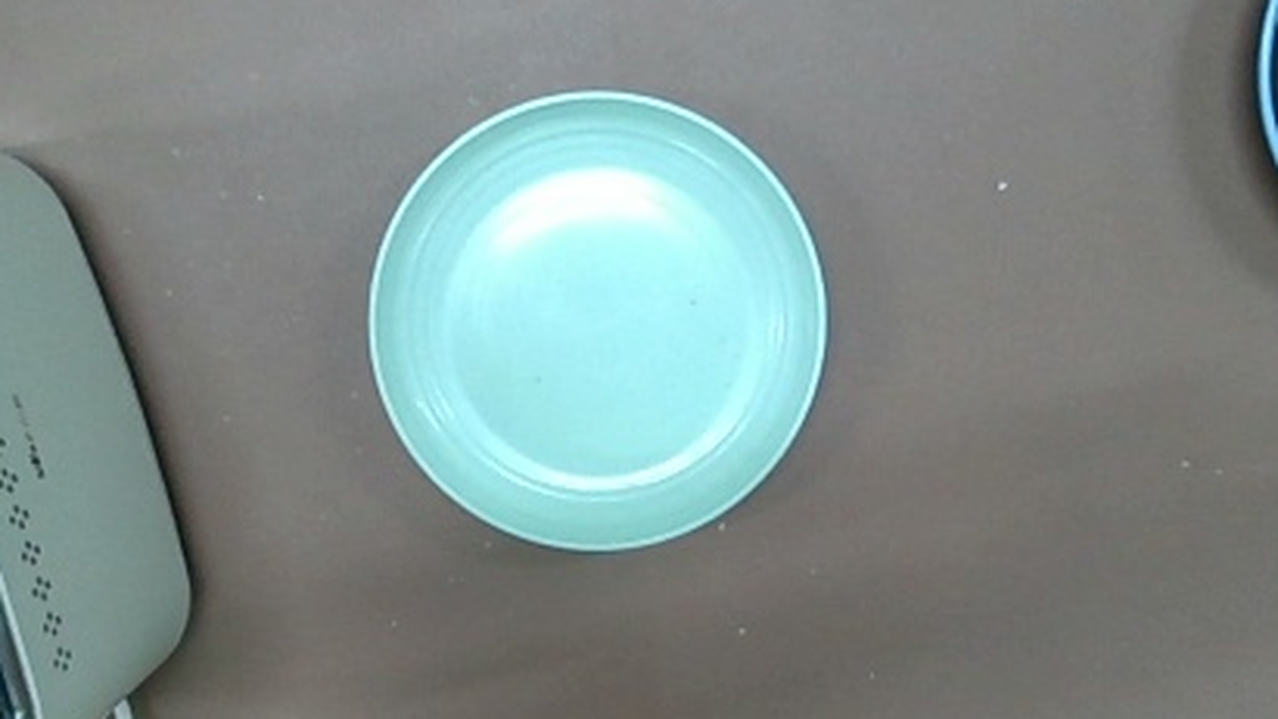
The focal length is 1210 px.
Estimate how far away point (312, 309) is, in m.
0.549
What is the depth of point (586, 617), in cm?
57.2
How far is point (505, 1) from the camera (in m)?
0.525
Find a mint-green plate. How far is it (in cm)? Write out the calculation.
Location: (598, 278)
Edge pixels: (598, 94), (598, 549)
Size in pixels = 549 - 94 = 455 px
Real size ≈ 19.8 cm
Distance = focal length × real size / size in pixels = 1210 × 19.8 / 455 = 52.7 cm
